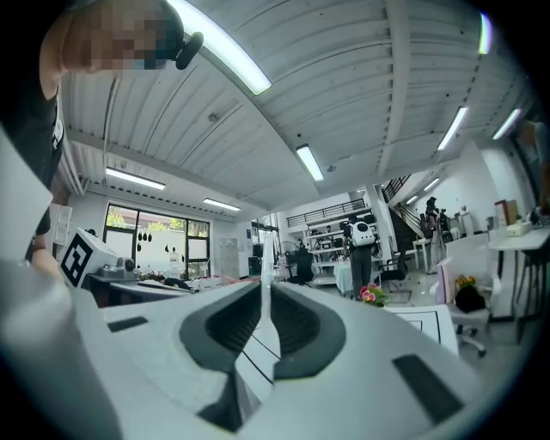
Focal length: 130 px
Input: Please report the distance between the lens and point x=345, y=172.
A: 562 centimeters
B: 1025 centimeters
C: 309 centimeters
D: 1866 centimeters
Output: C
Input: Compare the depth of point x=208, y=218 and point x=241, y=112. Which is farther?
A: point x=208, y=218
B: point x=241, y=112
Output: A
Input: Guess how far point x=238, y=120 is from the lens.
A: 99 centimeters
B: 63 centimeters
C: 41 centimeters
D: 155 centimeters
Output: D
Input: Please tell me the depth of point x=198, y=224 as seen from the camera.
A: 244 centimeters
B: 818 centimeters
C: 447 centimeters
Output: C
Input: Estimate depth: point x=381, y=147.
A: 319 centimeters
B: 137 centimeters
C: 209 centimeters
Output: C
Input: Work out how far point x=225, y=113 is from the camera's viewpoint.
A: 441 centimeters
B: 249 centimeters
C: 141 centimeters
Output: C
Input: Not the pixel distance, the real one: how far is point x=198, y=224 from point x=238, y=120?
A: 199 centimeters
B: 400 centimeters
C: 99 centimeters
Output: B
